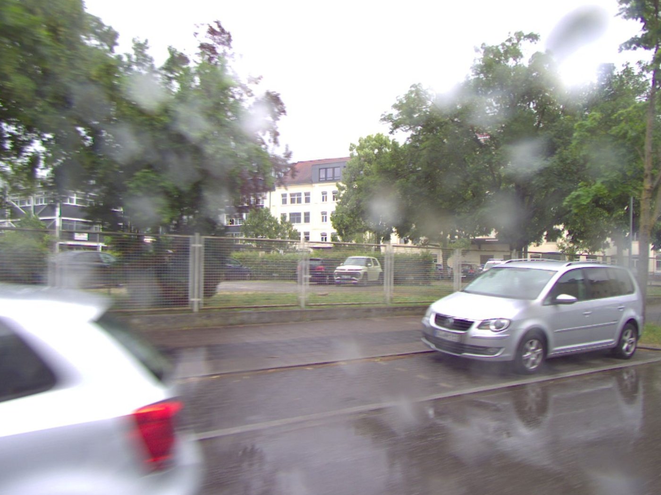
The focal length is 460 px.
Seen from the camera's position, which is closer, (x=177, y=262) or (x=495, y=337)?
(x=495, y=337)

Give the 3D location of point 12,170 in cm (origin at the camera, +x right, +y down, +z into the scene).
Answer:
(-962, -224, 1386)

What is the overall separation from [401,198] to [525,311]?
1385 centimetres

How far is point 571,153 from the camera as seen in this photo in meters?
13.9

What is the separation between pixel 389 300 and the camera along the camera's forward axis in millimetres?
13066

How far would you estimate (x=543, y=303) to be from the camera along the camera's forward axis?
7.09 m

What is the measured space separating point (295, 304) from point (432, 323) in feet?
14.8

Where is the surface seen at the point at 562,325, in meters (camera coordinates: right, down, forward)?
(3.56, 1.17, 7.24)

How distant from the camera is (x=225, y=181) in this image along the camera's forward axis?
34.1ft

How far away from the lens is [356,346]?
783cm

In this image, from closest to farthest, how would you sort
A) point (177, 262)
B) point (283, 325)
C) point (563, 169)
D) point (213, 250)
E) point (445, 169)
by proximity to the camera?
point (283, 325)
point (177, 262)
point (213, 250)
point (563, 169)
point (445, 169)

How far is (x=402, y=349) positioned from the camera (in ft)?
25.0

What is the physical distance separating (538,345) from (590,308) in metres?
1.40

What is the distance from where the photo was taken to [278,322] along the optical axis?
33.1 ft

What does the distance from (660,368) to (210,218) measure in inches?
485

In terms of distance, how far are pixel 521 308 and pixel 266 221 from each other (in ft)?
204

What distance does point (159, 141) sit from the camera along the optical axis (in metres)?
8.99

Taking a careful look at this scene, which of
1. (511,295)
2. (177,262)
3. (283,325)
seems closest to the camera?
(511,295)

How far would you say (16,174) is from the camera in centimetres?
1424

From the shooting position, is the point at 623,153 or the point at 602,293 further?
the point at 623,153

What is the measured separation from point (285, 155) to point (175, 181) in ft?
11.4

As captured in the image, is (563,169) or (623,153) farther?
(563,169)

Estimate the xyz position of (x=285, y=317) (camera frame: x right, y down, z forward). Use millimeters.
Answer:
(-1046, 1536, 10569)
